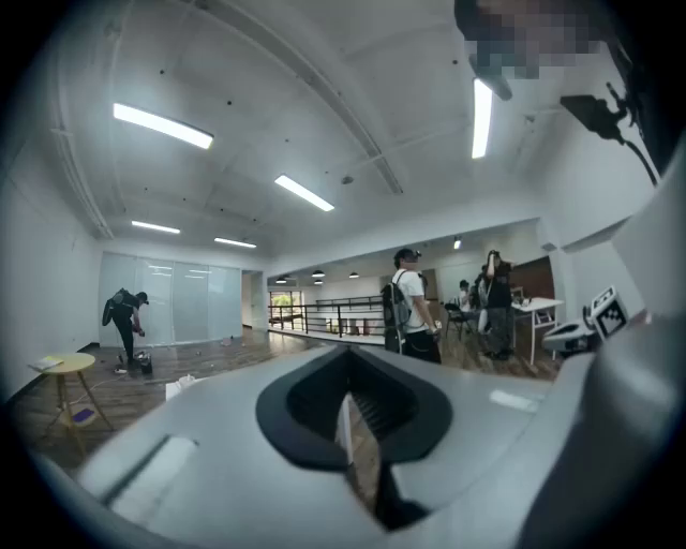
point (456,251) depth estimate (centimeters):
546.0
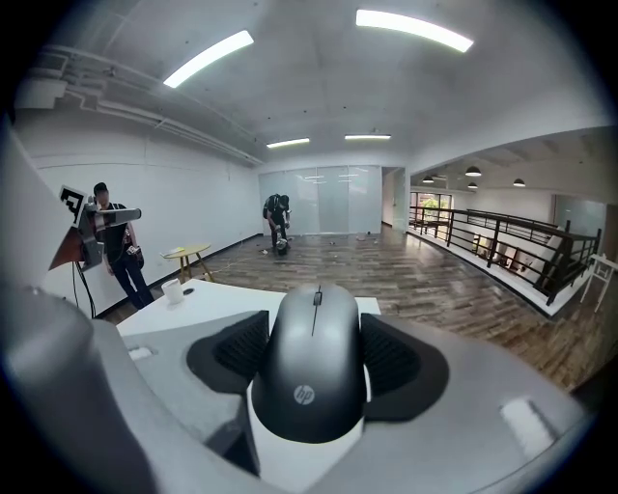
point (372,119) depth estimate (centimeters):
309.4
